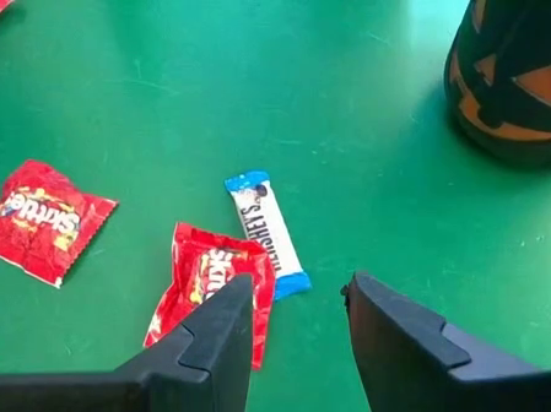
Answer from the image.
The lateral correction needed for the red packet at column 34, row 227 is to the left.
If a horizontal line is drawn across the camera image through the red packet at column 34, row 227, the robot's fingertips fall below it.
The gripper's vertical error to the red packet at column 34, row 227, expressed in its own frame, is 4.3 centimeters down.
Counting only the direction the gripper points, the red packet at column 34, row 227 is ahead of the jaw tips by 15.5 centimeters.
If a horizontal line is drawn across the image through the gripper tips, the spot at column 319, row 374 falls below it.
